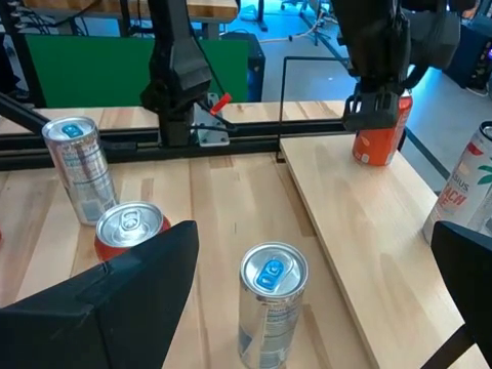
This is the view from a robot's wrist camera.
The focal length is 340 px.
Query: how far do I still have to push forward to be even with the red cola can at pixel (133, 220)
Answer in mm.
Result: 165
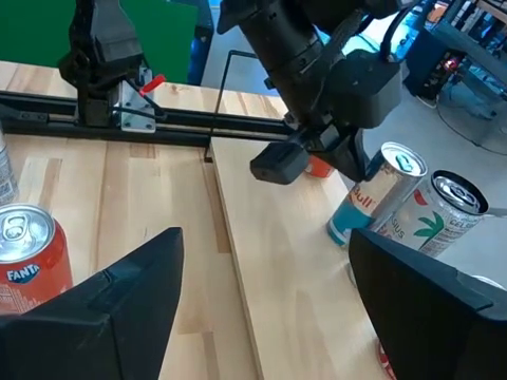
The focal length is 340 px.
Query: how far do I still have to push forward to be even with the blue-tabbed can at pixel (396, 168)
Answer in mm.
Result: 235
